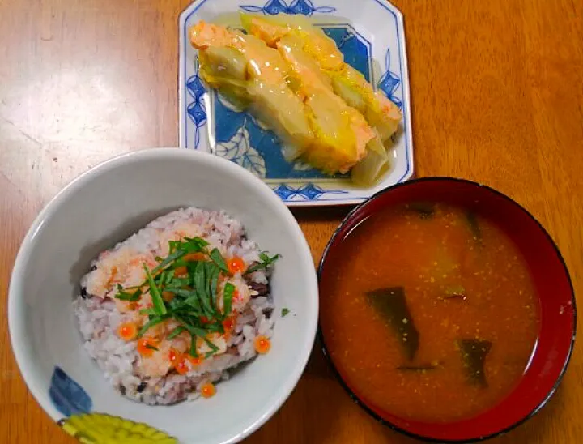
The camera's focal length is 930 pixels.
Query: how wide would u say the red lacquer soup bowl located at (544,287) is
(a) 20.4 centimeters
(b) 36.5 centimeters
(c) 11.4 centimeters
Result: (c)
Query: how wide would u say the seafood rice bowl located at (176,306) is
(a) 4.0 centimeters
(b) 8.2 centimeters
(c) 16.7 centimeters
Result: (b)
Query: how wide would u say the white rice bowl located at (112,224) is
(a) 107.1 centimeters
(b) 25.6 centimeters
(c) 12.5 centimeters
(d) 52.4 centimeters
Result: (c)
Query: how wide would u say the miso soup is
(a) 6.5 centimeters
(b) 10.0 centimeters
Result: (b)
